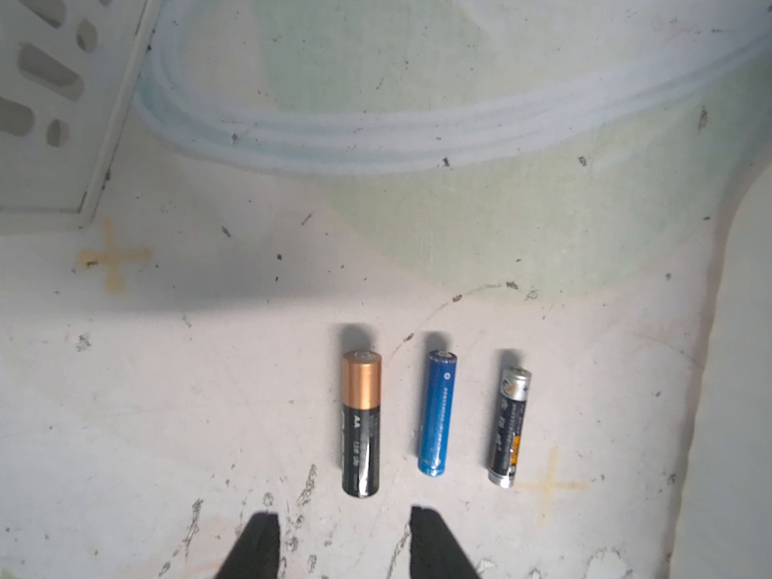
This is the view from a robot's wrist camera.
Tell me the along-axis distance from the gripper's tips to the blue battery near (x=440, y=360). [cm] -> 5.7cm
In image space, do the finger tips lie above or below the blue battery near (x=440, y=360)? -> Below
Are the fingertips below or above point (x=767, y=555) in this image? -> Above
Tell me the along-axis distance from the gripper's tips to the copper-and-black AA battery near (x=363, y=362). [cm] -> 5.2cm
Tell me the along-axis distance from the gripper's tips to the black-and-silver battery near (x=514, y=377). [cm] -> 5.7cm
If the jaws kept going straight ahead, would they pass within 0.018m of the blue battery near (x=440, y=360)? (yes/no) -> No
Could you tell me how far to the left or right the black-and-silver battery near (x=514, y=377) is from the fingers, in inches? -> Right 2.4in
